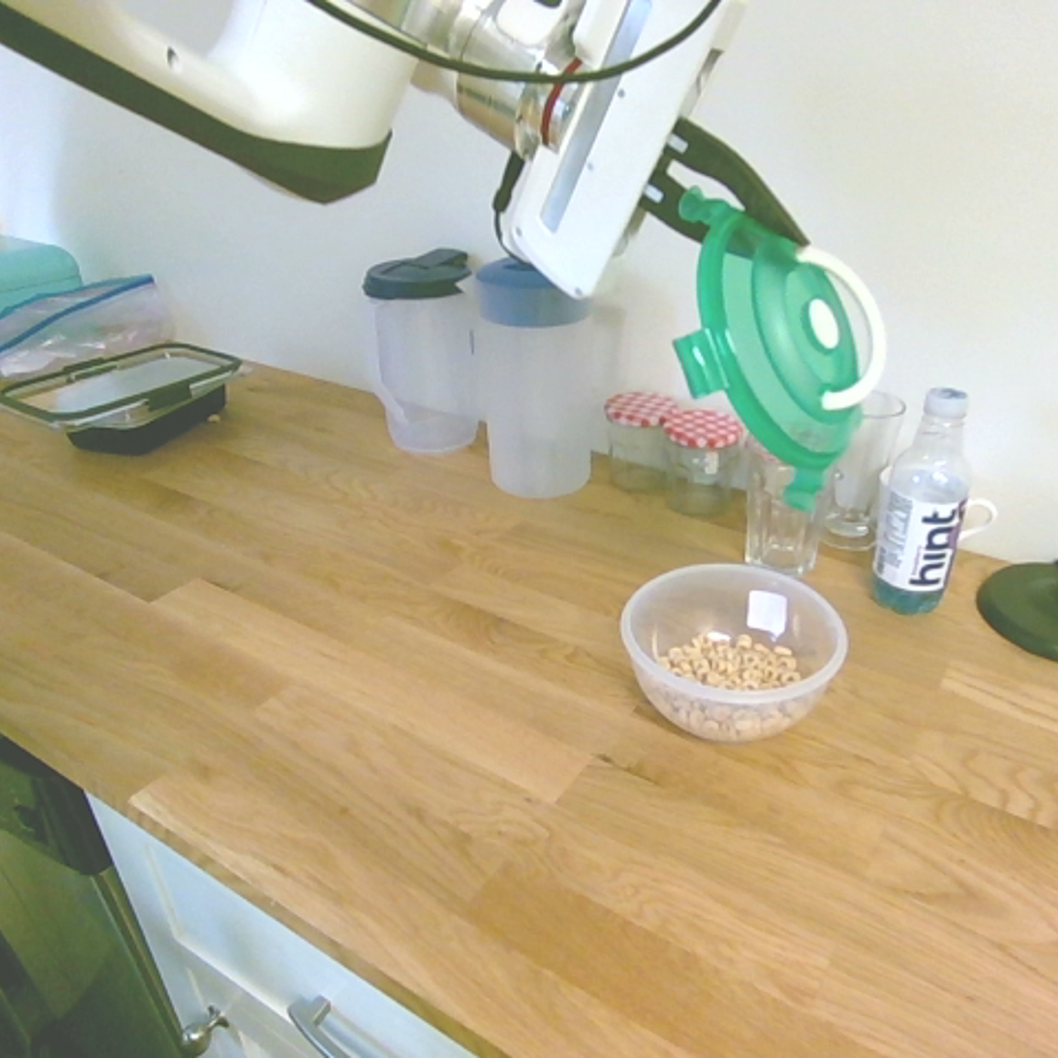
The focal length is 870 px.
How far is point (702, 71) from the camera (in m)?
0.501
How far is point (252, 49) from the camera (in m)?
0.447
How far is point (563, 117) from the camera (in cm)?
51.9
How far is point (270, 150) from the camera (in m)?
0.458
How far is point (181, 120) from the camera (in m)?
0.410
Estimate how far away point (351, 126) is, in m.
0.475
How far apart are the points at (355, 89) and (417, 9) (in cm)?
5.3
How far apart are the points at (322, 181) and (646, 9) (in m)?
0.202
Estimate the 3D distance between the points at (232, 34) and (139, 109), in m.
0.092
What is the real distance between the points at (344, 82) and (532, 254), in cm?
15.1
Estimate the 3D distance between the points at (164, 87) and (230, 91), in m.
0.040
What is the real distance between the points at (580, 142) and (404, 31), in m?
0.114
